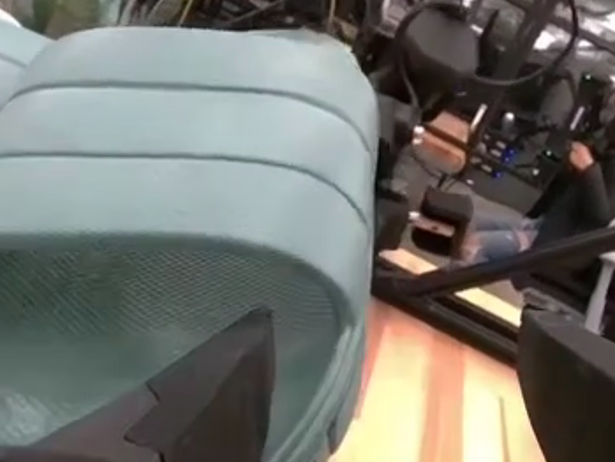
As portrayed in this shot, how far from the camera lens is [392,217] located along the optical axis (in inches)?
16.76

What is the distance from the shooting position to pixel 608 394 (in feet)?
0.239

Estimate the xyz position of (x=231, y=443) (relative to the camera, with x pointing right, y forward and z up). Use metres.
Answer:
(-0.010, 0.080, -0.030)

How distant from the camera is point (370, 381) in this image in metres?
0.499

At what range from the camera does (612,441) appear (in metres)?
0.072

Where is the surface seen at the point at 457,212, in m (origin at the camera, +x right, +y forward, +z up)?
(0.112, 0.422, 0.014)

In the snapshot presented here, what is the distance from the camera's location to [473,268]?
0.620 m

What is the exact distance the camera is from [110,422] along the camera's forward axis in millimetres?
65

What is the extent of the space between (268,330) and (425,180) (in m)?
0.362

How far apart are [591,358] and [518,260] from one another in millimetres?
553

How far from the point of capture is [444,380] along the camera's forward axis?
1.818 ft

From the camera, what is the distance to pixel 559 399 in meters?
0.086

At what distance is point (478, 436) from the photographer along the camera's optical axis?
1.613ft

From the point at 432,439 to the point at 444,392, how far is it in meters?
0.081

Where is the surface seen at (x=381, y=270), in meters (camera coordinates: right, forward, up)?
(0.086, 0.660, -0.046)
